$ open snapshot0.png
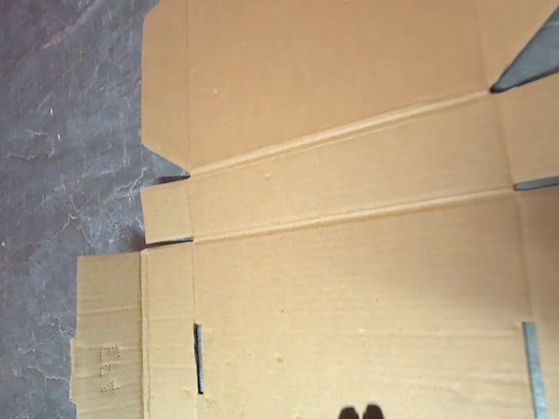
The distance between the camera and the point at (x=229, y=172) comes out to 25.8 cm.
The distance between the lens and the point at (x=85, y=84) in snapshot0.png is 37.9 cm.
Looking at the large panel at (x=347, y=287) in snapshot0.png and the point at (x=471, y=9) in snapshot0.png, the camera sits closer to the point at (x=471, y=9) in snapshot0.png.
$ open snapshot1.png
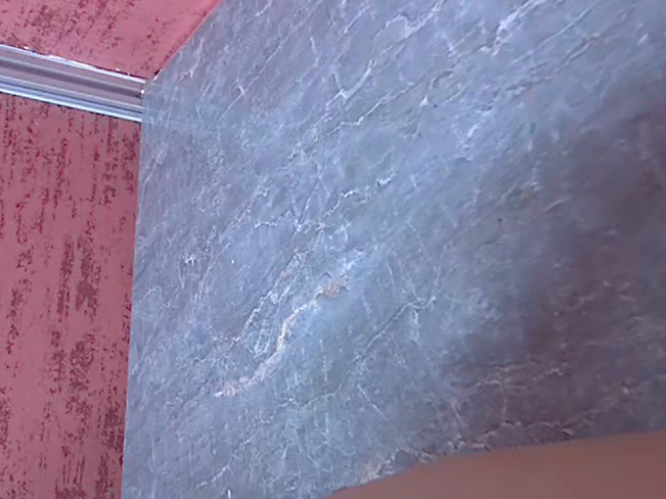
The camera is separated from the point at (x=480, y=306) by 29.5 cm.
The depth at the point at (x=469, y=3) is 31.9 cm.
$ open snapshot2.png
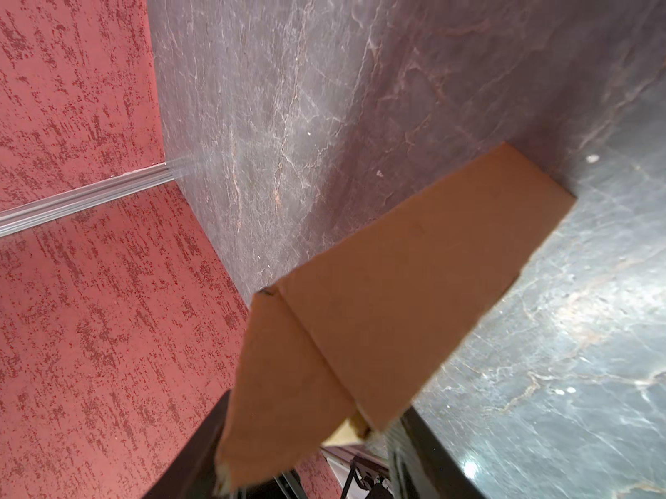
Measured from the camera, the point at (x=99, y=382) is 54.2 cm away.
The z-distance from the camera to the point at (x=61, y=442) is 49.1 cm.
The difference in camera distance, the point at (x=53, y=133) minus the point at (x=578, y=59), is 35.8 cm.
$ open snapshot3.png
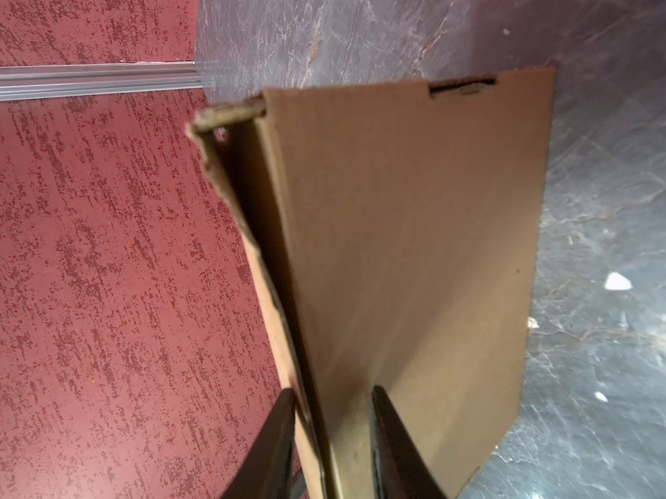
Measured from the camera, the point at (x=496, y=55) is 13.9 cm away.
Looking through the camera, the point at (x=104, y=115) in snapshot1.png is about 77.3 cm away.
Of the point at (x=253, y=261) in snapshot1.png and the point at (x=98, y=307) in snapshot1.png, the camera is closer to the point at (x=253, y=261) in snapshot1.png.
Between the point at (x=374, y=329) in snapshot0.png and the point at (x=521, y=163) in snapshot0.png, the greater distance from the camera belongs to the point at (x=374, y=329) in snapshot0.png.
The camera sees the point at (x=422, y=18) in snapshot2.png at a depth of 14.7 cm.
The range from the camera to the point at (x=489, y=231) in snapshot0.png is 15.4 cm.
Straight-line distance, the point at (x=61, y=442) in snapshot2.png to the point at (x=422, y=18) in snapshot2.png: 79.3 cm.
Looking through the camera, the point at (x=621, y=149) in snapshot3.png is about 11.5 cm away.
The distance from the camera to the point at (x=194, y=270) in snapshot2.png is 69.3 cm.
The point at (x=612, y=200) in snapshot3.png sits 12.3 cm from the camera.
